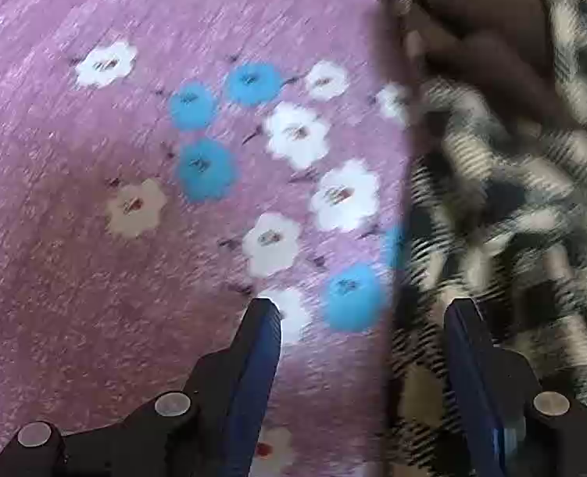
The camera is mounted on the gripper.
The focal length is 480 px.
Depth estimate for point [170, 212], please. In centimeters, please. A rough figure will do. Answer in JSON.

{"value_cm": 15}

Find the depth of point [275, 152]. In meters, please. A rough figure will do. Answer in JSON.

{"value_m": 0.16}

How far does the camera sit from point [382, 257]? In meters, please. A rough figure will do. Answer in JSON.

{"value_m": 0.15}

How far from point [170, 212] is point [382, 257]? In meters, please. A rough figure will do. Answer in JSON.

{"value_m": 0.07}

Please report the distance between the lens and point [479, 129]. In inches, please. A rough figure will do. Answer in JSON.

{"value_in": 5}

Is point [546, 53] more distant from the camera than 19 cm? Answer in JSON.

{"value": false}

